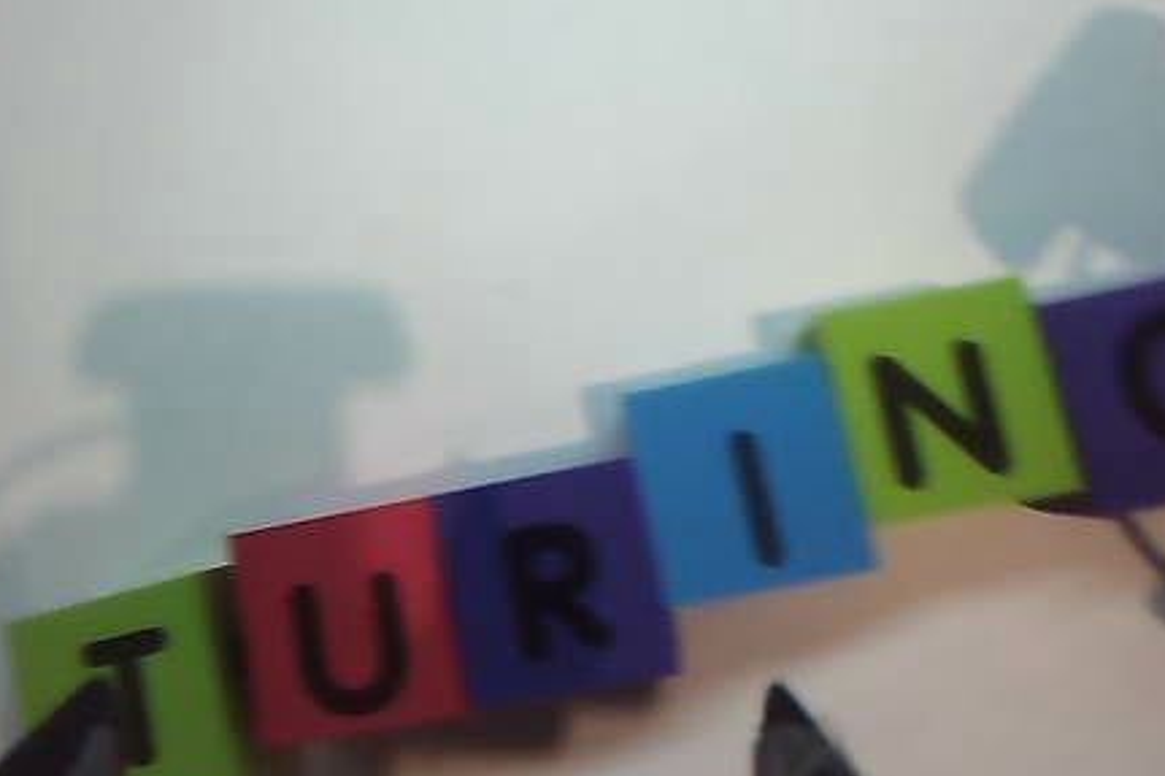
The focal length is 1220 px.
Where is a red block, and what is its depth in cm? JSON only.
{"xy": [341, 593], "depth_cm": 29.3}
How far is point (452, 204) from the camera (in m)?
0.359
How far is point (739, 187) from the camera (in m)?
0.351
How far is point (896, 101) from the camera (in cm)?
35.0
